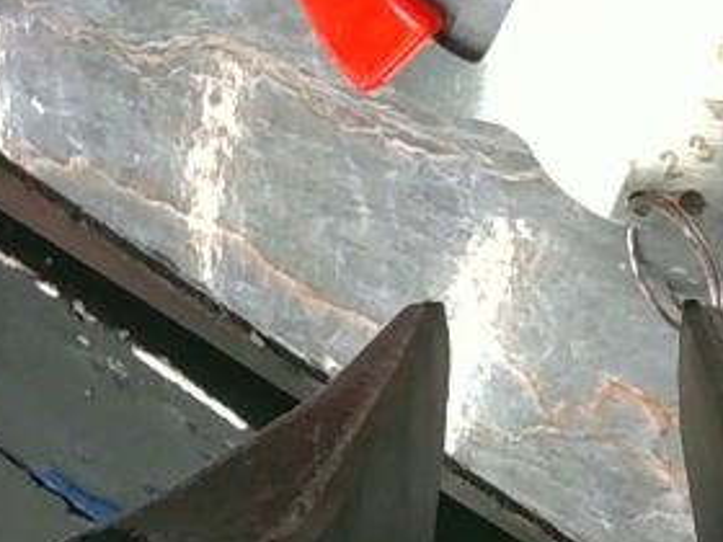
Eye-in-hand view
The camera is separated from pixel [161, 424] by 27 centimeters.
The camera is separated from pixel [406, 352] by 12 centimeters.
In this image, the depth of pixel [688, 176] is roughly 16 centimeters.
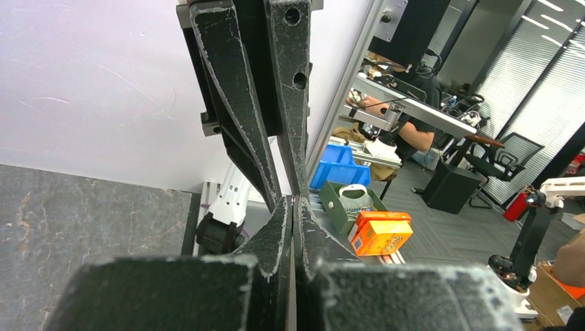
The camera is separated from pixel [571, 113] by 326 centimeters.
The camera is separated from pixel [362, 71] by 97 centimeters.
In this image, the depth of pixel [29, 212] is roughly 60 centimeters.
